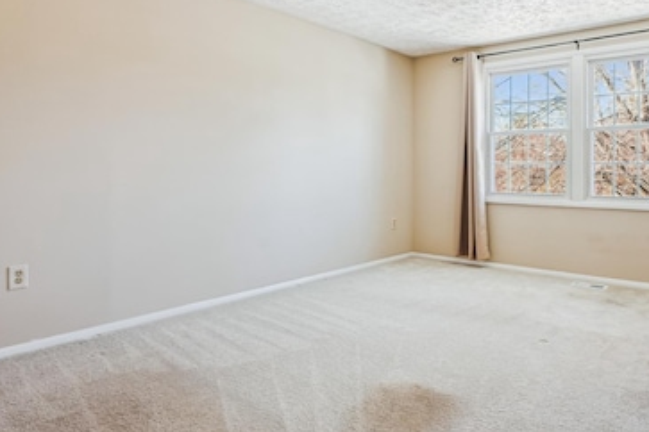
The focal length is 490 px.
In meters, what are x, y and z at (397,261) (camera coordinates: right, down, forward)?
(0.83, 0.48, 5.32)

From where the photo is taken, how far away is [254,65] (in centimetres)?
403

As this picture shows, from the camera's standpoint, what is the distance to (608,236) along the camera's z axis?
4.06 m

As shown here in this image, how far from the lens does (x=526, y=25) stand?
4055 millimetres

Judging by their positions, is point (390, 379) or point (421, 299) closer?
point (390, 379)

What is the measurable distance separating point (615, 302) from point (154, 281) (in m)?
3.34

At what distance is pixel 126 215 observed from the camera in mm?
3474

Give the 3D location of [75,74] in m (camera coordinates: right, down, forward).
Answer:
(-1.45, -0.87, 3.21)

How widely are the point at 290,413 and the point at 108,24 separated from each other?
2621 mm

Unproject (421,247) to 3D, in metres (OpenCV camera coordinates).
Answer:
(1.14, 0.35, 5.59)

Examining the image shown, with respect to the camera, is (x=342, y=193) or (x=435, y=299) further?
(x=342, y=193)

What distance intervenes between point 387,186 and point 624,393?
3423mm

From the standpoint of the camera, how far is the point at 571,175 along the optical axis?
4.29 metres

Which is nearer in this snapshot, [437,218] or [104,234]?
[104,234]

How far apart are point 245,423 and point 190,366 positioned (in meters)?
0.74

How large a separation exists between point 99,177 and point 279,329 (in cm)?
147

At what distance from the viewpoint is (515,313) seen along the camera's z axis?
3383 millimetres

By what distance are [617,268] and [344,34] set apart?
3.35 metres

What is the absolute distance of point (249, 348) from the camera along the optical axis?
2993 millimetres

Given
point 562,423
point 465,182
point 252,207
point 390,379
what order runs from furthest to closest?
1. point 465,182
2. point 252,207
3. point 390,379
4. point 562,423

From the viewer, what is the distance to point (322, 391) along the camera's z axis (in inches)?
93.6

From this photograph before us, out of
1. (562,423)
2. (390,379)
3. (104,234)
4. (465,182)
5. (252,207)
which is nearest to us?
(562,423)

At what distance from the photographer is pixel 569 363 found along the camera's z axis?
2487 mm
